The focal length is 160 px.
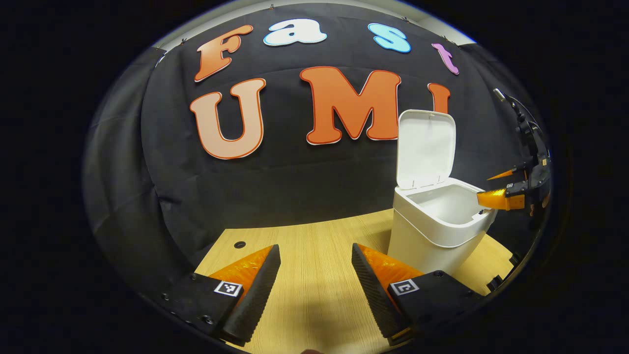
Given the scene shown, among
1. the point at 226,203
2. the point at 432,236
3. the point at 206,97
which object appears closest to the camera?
the point at 432,236

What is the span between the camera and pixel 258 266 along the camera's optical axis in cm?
9.7

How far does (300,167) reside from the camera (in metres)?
0.567

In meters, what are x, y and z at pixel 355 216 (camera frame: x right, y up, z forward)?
(0.192, -0.188, 0.697)

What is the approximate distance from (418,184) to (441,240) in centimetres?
19.5

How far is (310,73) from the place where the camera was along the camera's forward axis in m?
0.410

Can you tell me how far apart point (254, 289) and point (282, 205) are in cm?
58.5

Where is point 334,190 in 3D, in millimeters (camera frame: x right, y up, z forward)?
(81, -46, 625)

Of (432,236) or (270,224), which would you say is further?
(270,224)

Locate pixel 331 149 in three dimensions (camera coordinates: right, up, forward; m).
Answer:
(0.061, 0.125, 0.544)

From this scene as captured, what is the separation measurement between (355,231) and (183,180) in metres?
0.771

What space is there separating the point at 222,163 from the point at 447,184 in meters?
0.746

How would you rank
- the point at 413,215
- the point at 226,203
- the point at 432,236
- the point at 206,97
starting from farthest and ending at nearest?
1. the point at 226,203
2. the point at 206,97
3. the point at 413,215
4. the point at 432,236

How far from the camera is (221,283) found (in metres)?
0.060

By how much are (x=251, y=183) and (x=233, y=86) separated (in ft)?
1.388

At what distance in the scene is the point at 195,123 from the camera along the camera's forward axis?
17.67 inches

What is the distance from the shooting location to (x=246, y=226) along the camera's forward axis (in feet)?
2.237

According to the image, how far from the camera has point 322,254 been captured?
0.529 metres

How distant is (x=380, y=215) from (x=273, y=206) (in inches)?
19.24

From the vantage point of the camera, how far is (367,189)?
2.074ft

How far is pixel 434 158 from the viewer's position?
0.298m
